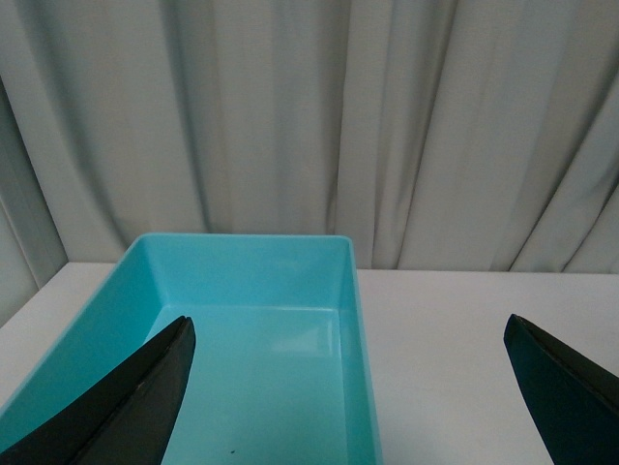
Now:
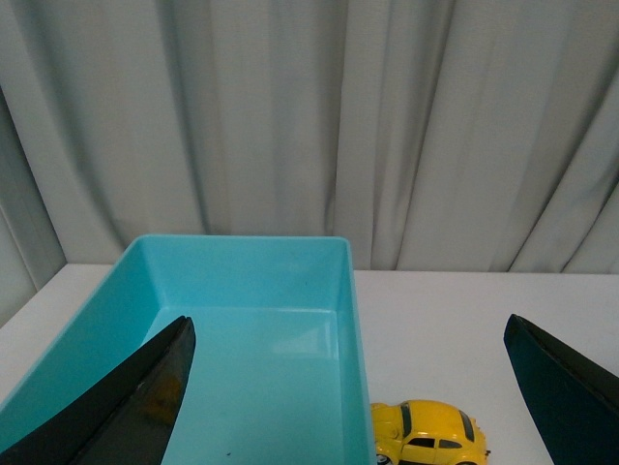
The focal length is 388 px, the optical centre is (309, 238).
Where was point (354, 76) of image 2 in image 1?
[357, 75]
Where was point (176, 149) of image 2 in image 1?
[178, 148]
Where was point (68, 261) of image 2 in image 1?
[69, 259]
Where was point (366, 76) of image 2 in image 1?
[368, 75]
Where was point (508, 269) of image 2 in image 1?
[509, 269]
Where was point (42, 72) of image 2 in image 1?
[44, 70]
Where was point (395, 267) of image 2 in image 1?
[396, 267]
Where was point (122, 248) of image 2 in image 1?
[124, 247]
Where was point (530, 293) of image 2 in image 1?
[531, 292]
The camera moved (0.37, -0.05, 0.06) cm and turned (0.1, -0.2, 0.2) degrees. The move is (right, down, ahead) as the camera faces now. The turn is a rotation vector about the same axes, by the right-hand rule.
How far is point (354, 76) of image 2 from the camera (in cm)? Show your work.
Same point in image 1: (357, 75)
Lens distortion: small
With the camera's turn undone = (357, 75) rotated by (-0.1, 0.2, -0.2) degrees = (358, 76)
Disparity in x = 358 - 354 = 4 px, too small to triangulate
Depth ≈ 38.7 cm
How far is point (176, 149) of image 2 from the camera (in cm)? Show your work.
Same point in image 1: (178, 148)
Lens distortion: small
With the camera's turn undone = (178, 148) rotated by (-0.1, 0.2, -0.2) degrees = (179, 149)
Disparity in x = 179 - 176 = 3 px, too small to triangulate
Depth ≈ 43.8 cm
